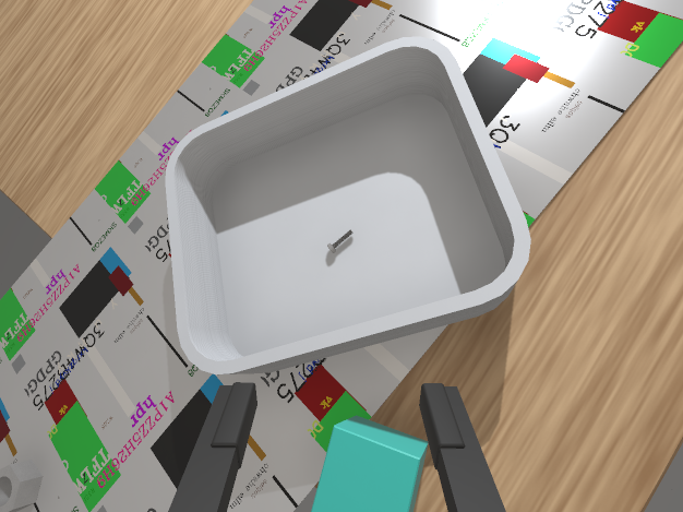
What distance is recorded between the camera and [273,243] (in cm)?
29.1

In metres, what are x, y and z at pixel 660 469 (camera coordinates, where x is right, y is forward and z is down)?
(0.162, 0.192, 0.109)

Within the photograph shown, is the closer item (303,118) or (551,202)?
(551,202)

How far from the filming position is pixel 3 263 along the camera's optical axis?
4.873 feet

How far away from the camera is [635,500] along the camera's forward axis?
0.192m

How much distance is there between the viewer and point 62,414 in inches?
12.23

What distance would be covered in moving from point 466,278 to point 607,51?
0.182 metres

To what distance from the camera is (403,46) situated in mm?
247

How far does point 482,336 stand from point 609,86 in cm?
18.4

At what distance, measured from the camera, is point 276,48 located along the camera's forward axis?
13.75 inches

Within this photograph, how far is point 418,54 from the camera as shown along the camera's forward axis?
9.81 inches

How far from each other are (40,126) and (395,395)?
0.480 metres

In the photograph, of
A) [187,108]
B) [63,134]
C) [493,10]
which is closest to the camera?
[493,10]

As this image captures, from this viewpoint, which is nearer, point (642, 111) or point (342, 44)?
point (642, 111)

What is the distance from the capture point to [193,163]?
0.294 metres

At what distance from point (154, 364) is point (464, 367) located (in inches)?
9.12

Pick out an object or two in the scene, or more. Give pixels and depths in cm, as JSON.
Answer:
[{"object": "nut", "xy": [22, 487], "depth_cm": 28.6}, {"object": "tray", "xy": [323, 180], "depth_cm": 29.2}, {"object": "block", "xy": [369, 474], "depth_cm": 18.8}, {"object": "bolt", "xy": [338, 241], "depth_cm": 26.9}]

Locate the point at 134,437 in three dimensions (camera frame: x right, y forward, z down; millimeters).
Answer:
(-155, 285, 136)
